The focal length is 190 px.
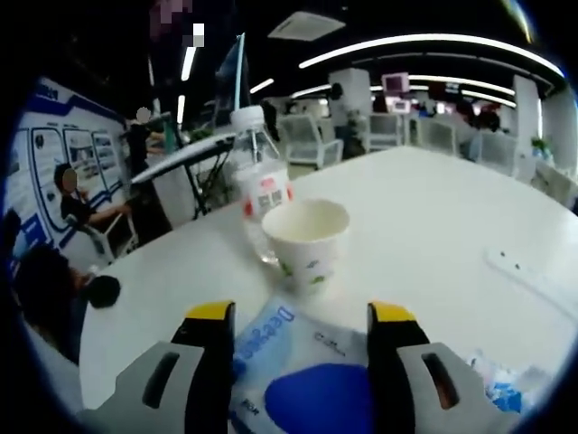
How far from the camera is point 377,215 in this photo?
29.3cm

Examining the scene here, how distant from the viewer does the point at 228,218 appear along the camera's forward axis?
14.16 inches

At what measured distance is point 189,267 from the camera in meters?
0.24

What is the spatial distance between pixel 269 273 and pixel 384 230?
0.558 ft

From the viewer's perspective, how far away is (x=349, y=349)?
0.12 meters

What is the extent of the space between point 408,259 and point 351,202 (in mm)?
169

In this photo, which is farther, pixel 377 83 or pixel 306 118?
pixel 377 83

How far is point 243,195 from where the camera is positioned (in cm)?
18.3

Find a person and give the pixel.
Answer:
[72,212]

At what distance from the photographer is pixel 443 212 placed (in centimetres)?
26.4

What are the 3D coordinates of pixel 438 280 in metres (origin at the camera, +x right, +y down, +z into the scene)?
(0.154, 0.066, 0.162)

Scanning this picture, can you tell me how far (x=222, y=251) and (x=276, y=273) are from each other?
0.338 ft

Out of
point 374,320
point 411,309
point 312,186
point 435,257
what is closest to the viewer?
point 374,320

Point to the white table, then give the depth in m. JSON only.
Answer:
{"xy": [433, 217], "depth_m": 0.260}

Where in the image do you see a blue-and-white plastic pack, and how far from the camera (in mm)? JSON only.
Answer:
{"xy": [307, 380], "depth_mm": 101}

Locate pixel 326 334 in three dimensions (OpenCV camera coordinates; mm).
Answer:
(23, 91, 133)

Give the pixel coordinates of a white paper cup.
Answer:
(306, 233)

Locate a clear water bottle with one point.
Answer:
[260,197]

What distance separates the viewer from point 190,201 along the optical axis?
1.49m

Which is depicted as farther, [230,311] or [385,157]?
[385,157]

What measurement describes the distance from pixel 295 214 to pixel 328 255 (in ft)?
0.19

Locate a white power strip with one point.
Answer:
(534,276)

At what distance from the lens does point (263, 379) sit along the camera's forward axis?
0.11m
